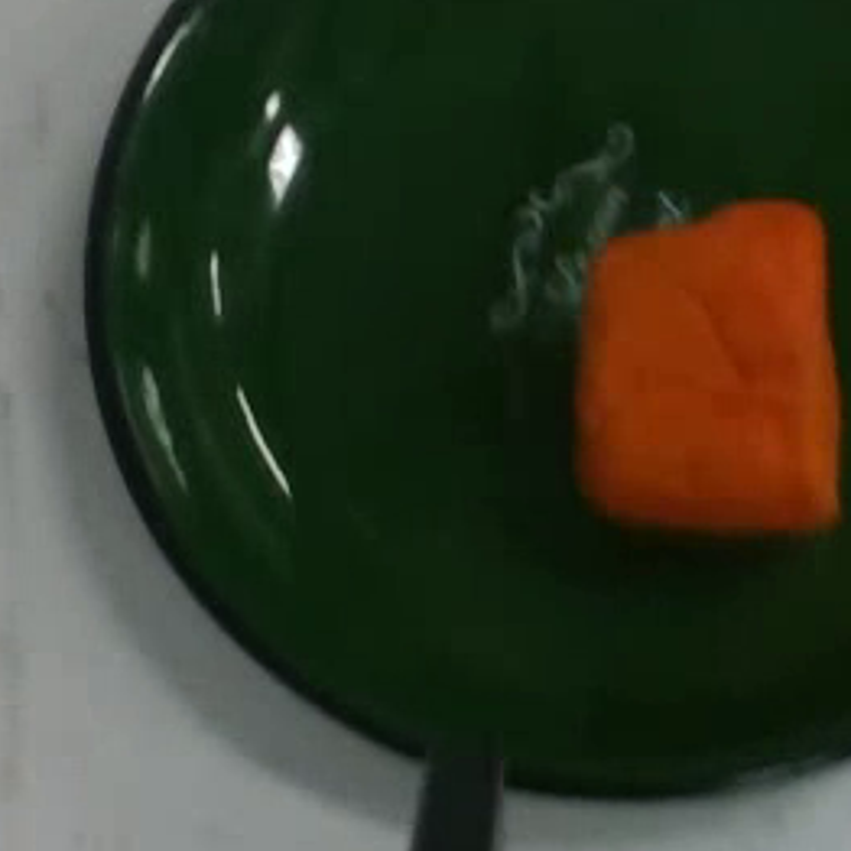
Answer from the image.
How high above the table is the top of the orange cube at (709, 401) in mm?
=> 56 mm
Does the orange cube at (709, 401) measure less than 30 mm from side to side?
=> No
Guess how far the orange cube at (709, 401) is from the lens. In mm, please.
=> 364 mm
